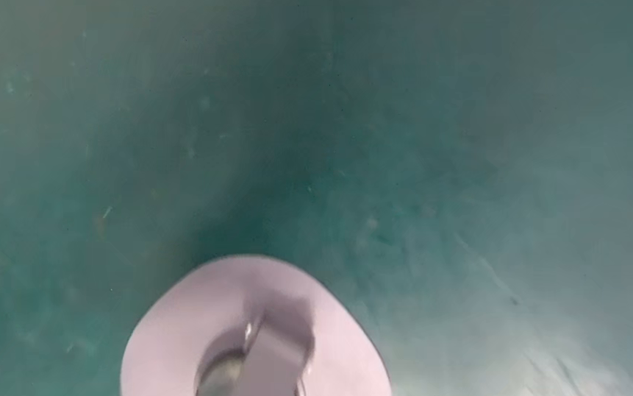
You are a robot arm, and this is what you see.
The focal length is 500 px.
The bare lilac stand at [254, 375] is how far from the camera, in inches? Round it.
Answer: 5 in.
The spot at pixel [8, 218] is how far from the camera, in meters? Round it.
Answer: 0.15 m.
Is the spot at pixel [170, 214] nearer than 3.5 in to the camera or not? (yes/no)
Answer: No.
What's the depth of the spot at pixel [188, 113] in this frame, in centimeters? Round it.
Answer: 15 cm.
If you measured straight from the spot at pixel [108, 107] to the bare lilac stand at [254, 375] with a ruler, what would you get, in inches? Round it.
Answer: 3 in.
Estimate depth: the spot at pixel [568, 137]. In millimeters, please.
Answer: 147 mm.
